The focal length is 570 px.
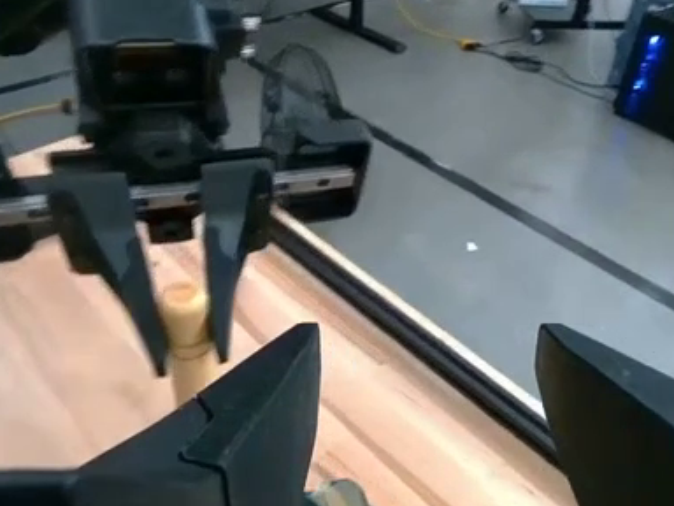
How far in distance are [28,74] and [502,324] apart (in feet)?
8.479

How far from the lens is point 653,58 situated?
2.463m

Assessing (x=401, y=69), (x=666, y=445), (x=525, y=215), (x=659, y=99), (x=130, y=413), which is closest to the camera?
(x=666, y=445)

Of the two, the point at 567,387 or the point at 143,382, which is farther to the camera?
the point at 143,382

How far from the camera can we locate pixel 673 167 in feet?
7.781

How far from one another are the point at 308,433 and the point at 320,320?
47.0 centimetres

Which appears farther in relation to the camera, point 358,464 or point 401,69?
point 401,69

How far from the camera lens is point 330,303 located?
1.904ft

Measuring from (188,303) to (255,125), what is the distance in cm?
242.3

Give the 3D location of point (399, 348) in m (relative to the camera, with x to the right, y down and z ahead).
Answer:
(0.060, 0.090, 0.535)

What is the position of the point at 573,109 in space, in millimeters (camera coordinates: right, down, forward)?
(1181, -715, 2740)

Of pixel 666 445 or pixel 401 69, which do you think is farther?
pixel 401 69

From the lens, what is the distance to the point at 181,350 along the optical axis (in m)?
0.215

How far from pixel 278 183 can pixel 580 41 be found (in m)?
3.652

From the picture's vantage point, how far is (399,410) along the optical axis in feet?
1.599

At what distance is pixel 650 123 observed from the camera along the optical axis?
8.544 ft

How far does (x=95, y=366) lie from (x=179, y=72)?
0.379 metres

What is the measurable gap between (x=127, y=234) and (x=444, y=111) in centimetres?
263.9

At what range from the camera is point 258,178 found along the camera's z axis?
0.785 ft

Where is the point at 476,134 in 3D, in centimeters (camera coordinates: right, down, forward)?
(64.0, -54.1, 254.9)

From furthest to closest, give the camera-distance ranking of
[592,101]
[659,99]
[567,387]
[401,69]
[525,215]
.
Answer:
1. [401,69]
2. [592,101]
3. [659,99]
4. [525,215]
5. [567,387]

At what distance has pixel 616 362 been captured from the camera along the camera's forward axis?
0.082 metres

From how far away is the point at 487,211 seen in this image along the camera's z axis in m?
2.119
